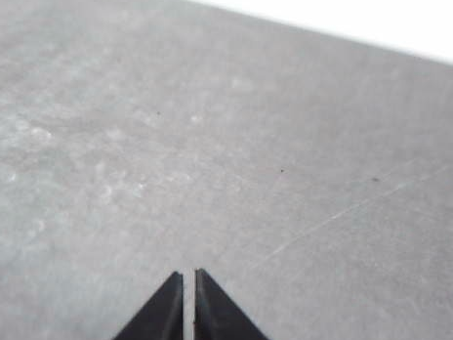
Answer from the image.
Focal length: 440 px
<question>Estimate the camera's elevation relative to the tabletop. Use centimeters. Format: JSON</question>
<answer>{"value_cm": 27.8}</answer>
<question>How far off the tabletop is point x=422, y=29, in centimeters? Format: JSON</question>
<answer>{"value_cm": 3.4}</answer>
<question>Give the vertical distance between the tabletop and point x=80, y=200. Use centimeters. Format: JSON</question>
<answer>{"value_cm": 0.0}</answer>
